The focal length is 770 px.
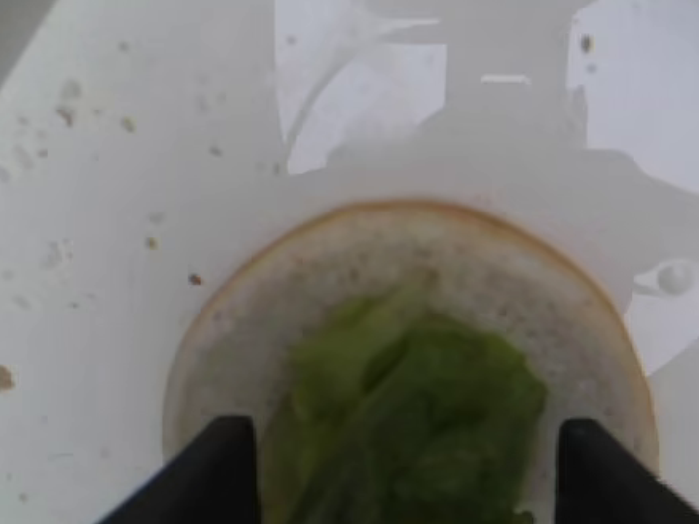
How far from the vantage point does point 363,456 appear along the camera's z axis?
125mm

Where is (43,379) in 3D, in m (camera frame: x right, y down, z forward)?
(-0.065, 0.025, 0.172)

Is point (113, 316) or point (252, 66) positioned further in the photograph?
point (113, 316)

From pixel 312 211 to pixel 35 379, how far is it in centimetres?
7.3

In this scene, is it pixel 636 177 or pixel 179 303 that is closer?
pixel 636 177

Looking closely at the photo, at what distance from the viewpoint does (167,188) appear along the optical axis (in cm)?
15.3

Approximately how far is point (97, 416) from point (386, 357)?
76mm

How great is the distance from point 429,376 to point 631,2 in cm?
7.1

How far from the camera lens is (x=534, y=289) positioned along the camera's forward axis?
0.134 meters

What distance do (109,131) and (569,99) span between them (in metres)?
0.085

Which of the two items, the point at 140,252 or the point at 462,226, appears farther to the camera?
the point at 140,252

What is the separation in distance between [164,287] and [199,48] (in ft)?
0.157

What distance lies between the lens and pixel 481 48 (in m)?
0.134

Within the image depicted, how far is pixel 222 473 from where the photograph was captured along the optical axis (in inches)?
3.96

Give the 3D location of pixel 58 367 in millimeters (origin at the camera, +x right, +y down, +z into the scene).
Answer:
(-61, 22, 171)

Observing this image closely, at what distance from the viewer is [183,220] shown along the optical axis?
0.154 metres

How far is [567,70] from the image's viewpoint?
0.435ft

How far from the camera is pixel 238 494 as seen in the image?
0.107m

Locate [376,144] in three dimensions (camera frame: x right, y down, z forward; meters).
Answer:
(0.005, -0.022, 0.143)

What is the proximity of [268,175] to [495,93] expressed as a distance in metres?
0.045

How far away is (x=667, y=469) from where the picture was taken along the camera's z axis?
0.154 metres
